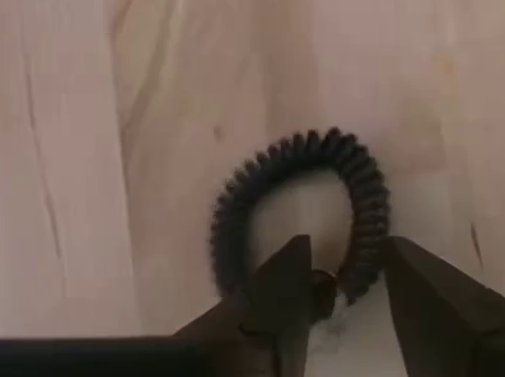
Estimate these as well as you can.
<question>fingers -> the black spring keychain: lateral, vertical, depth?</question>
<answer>left: 1.3cm, up: 2.6cm and forward: 0.3cm</answer>
